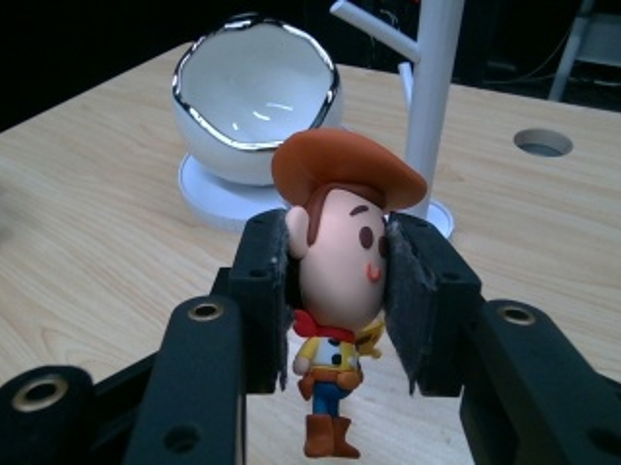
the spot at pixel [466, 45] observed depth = 156.7 centimeters
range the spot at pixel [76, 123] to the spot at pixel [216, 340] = 53.3 centimeters
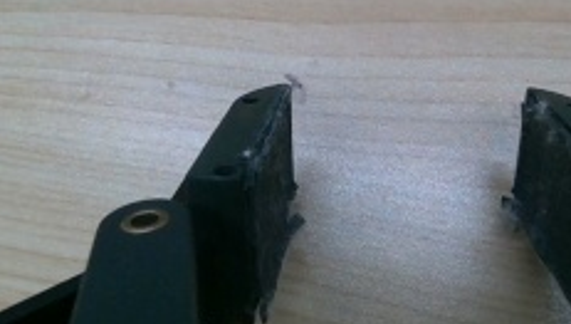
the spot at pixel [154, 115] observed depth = 12.5 centimeters
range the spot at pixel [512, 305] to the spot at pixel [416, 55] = 5.9 centimeters
